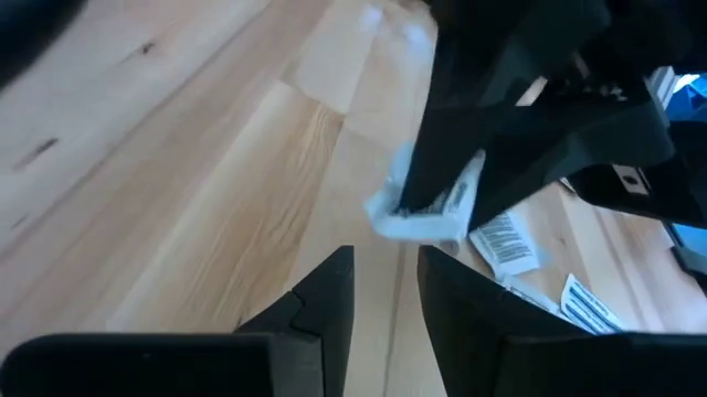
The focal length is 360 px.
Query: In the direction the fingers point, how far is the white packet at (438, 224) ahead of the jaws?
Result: 0.7 cm
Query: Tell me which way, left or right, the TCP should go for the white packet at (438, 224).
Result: right
